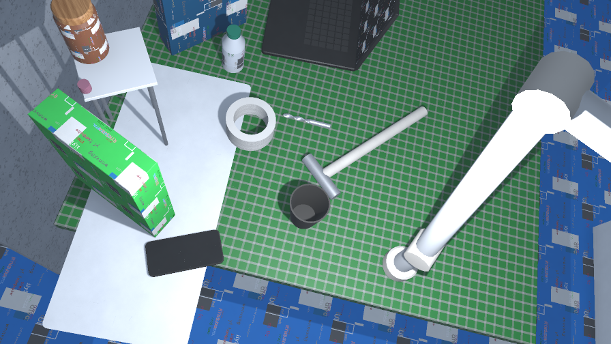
I'm wondering how far the hammer at pixel [357, 153] is from the jar at pixel [80, 29]. In mm, please. A rough figure will do. Answer: 608 mm
Determine the distance from the phone at pixel [183, 252] to the cap at pixel [84, 86]. In mm, please. A rough figure will do. Answer: 372 mm
Which sits further from the lens, the surface at [277, 119] or the cap at pixel [84, 86]? Answer: The surface at [277, 119]
I'd like the distance from the camera to the jar at pixel [80, 29]. In mm, please. A rough figure will do. Answer: 717 mm
Check which of the phone at pixel [183, 252] and the surface at [228, 69] is farther from the camera. Answer: The surface at [228, 69]
Is the hammer at pixel [357, 153] more than 1900 mm from where the picture was taken? Answer yes or no. Answer: No
How far from the camera would you say the surface at [69, 83] is? In mm, please. A rough figure will do. Answer: 1448 mm
At what distance from the camera does the surface at [333, 257] appear? In mm, please. A rough figure will do. Answer: 1012 mm
